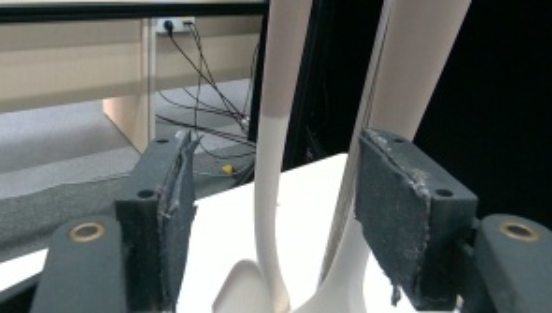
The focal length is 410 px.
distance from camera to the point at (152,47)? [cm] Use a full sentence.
Seen from the camera, the point at (152,47) lies at a depth of 159.4 centimetres.
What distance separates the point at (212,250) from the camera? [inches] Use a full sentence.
Measured from the camera, the point at (212,250) is 18.9 inches away.
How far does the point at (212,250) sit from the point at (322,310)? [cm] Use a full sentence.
The straight-line distance between the point at (322,310) and the point at (212,250) is 30.4 centimetres.
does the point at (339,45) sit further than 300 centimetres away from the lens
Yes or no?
no
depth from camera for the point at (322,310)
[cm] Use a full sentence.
Relative to the camera, the point at (322,310) sits at a depth of 19.5 centimetres.
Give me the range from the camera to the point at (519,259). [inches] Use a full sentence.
The point at (519,259) appears at a camera distance of 2.5 inches.
